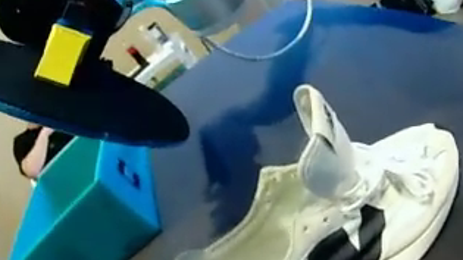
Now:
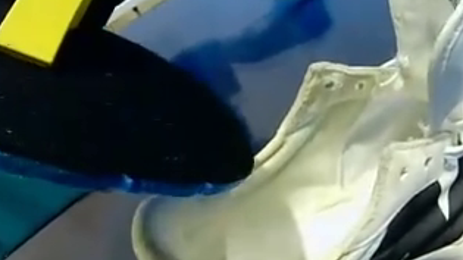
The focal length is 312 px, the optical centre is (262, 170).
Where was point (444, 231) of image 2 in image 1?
[362, 257]
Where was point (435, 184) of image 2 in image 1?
[340, 230]
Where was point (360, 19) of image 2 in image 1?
[331, 90]
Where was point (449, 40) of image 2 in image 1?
[305, 162]
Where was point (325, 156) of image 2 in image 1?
[285, 217]
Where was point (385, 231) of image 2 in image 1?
out of view
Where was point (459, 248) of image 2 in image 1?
out of view
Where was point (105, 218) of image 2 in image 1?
out of view
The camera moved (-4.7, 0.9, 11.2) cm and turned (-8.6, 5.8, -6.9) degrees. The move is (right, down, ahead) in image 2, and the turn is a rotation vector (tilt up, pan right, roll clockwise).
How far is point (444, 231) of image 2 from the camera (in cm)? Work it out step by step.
Same point in image 1: (362, 257)
Lens distortion: too large to triangulate
Depth ~ 14.3 cm
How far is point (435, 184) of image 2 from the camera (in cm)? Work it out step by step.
Same point in image 1: (340, 230)
Lens distortion: too large to triangulate
Depth ~ 12.7 cm
